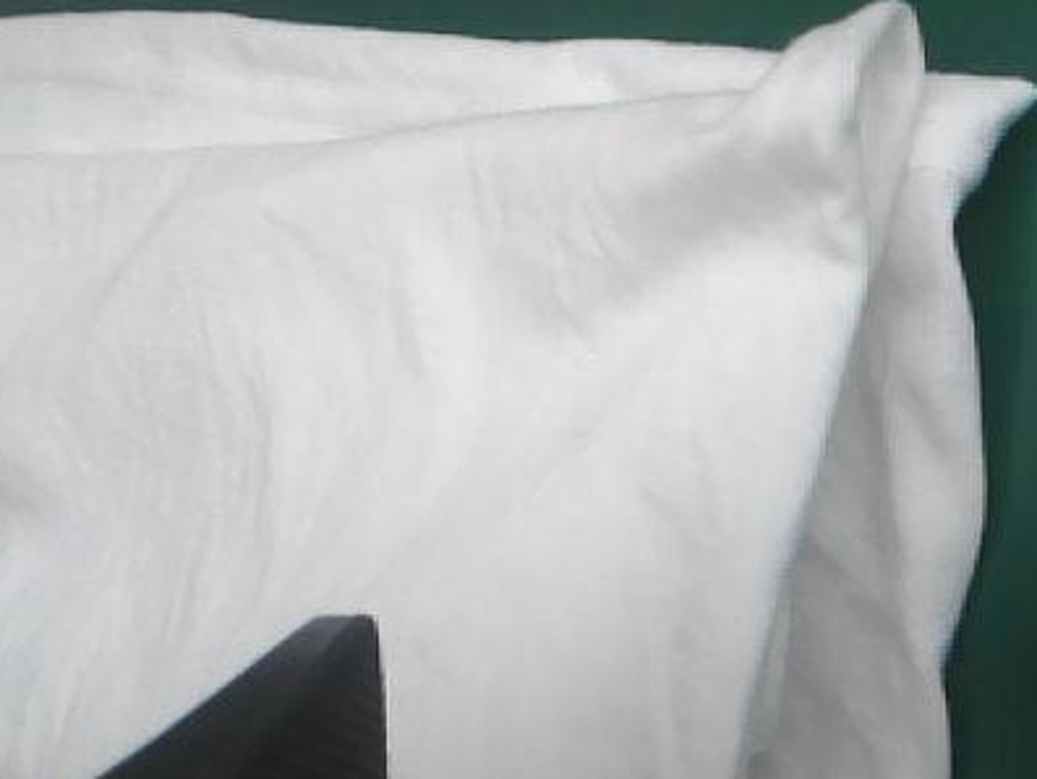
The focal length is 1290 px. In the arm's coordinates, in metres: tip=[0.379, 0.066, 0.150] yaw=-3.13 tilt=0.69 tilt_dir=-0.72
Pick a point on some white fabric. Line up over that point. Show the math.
White fabric: pixel (552, 356)
Spot straight below the gripper: (981, 639)
Offset right in the image ≈ -0.075 m
Offset up in the image ≈ 0.042 m
Image right, in the arm's axes = (cos(yaw), sin(yaw)) = (cos(-3.13), sin(-3.13)) = (-1.000, -0.012)
Image up, in the arm's axes = (-sin(yaw), cos(yaw)) = (0.012, -1.000)
Move = offset right × image right + offset up × image up = -0.075 × (-1.000, -0.012) + 0.042 × (0.012, -1.000) = (0.076, -0.041) m
New position = tip + move = (0.379, 0.066) + (0.076, -0.041) = (0.455, 0.025) m
Length of the move = √(0.076² + (-0.041)²) = 0.086 m
Lined up before moving (within 0.02 m)? 0.086 ≥ 0.02, so no
